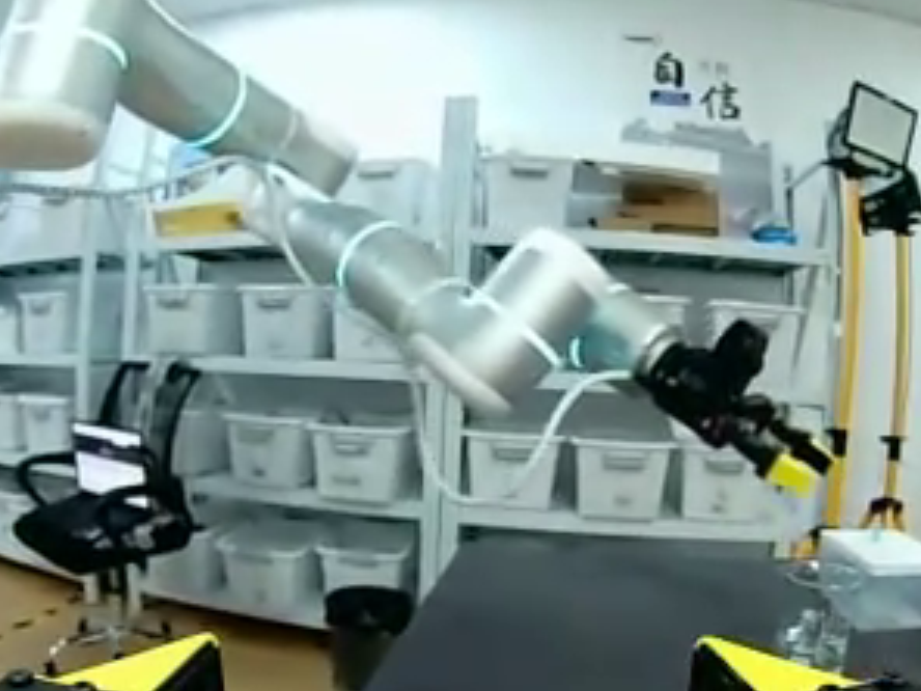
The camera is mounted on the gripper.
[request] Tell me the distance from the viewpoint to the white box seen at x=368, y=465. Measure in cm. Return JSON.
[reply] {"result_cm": 194.8}
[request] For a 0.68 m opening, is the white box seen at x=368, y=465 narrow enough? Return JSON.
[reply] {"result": true}
